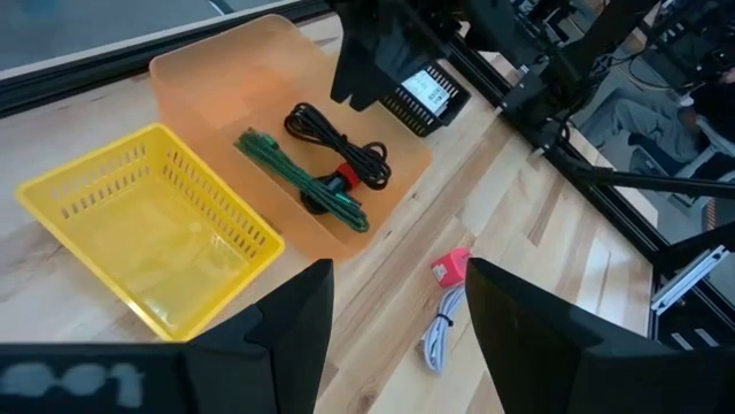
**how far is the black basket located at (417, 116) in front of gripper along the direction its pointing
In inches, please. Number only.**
17.5

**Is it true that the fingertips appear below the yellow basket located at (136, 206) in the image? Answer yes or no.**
yes

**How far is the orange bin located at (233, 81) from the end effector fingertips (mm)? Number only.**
405

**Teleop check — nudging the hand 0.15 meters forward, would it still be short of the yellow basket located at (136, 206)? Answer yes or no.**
yes

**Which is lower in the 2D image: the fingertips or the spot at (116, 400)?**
the spot at (116, 400)

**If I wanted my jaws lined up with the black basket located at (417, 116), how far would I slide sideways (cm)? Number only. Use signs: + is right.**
5.5

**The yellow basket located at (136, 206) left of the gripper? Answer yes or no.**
yes

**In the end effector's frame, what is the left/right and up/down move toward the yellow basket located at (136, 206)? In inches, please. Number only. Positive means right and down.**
-8.4, 2.0

